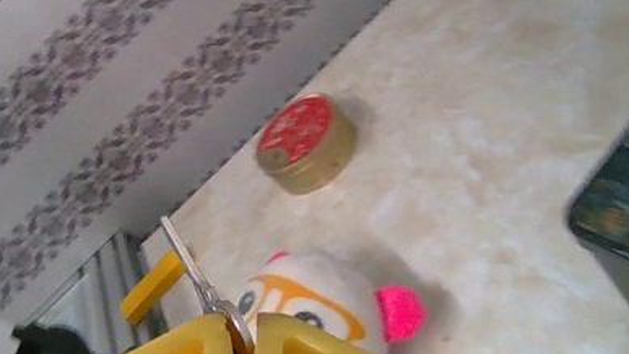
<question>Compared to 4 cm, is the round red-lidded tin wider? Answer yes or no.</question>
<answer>yes</answer>
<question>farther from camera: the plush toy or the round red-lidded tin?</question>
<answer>round red-lidded tin</answer>
